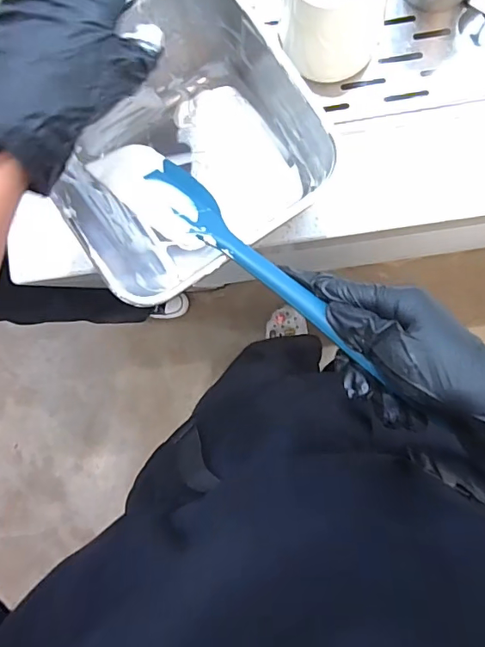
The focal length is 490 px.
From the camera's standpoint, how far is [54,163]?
234 millimetres

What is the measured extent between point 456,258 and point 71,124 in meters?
1.097

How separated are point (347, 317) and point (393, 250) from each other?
93.7 cm

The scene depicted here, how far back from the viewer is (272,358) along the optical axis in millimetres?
668

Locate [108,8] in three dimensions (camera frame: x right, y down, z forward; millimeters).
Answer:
(-70, -166, 239)

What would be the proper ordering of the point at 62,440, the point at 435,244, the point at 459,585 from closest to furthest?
the point at 459,585 → the point at 435,244 → the point at 62,440

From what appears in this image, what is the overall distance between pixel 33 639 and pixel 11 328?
103.6 centimetres

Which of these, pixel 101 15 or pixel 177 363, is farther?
pixel 177 363

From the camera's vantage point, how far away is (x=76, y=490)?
1256mm

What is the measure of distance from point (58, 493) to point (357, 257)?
92.7 cm

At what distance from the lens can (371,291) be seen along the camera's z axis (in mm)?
278

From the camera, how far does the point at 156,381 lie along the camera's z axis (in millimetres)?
1234

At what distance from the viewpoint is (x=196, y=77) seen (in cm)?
42.5

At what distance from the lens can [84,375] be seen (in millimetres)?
1217

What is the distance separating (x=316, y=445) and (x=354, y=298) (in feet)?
0.474

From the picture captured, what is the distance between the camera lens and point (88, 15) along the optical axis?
232 mm

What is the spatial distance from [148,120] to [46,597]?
36.2cm

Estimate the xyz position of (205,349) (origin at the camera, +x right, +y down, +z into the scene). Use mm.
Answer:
(-88, 56, 1235)

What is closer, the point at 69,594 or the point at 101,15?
the point at 101,15

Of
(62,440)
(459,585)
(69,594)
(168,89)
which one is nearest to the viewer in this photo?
(459,585)

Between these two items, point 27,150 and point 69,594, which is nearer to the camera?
point 27,150

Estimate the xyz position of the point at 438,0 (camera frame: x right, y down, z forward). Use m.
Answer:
(0.177, -0.291, 0.404)

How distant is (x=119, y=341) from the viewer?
1.204 metres
